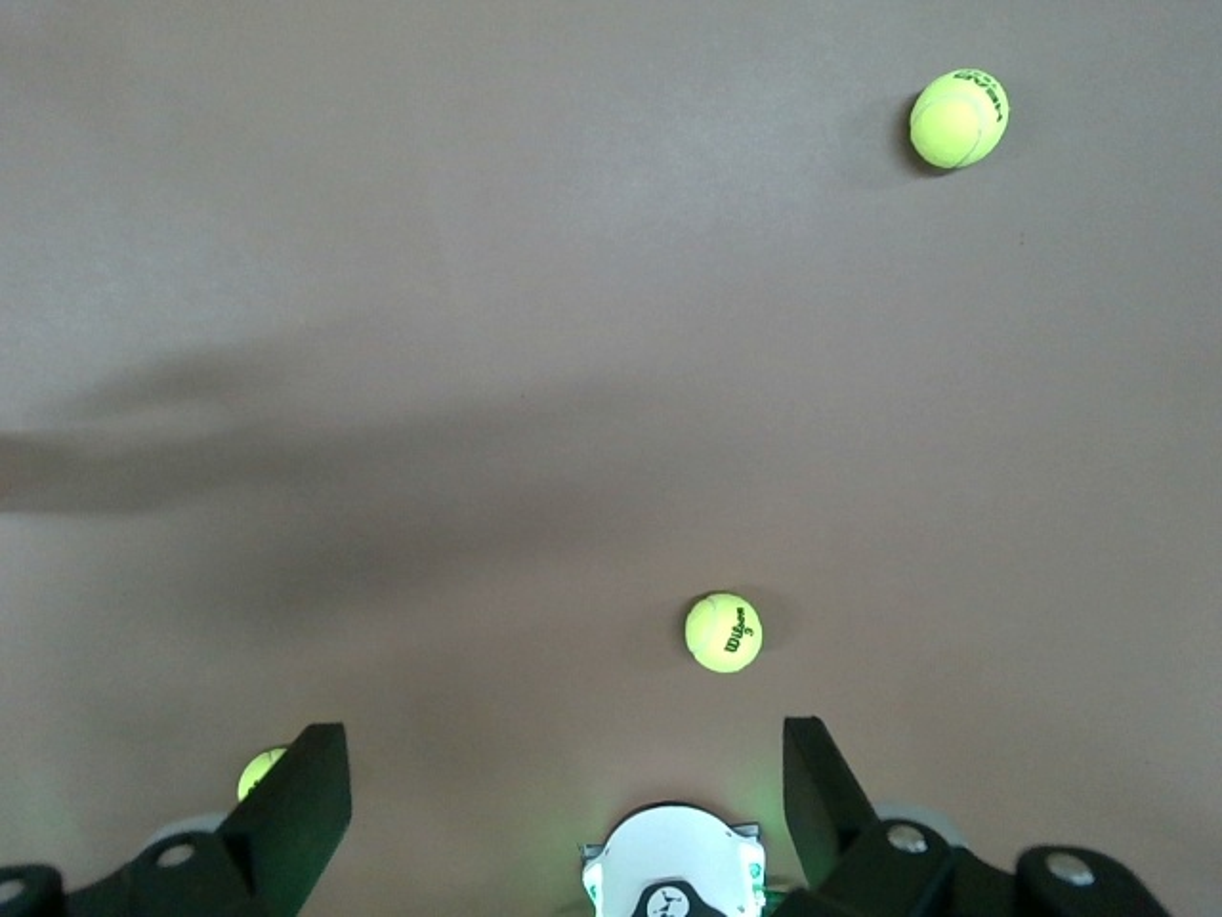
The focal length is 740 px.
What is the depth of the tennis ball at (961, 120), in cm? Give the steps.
Real span ≈ 6.6 cm
Endpoints: (928, 87), (991, 150)
Apparent span = √((991 - 928)² + (150 - 87)²) = 89 px
Distance = focal length · real span / apparent span = 740 · 6.6 / 89 = 54.9 cm
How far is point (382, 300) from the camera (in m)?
0.628
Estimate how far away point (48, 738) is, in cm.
75.3
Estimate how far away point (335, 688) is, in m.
0.730
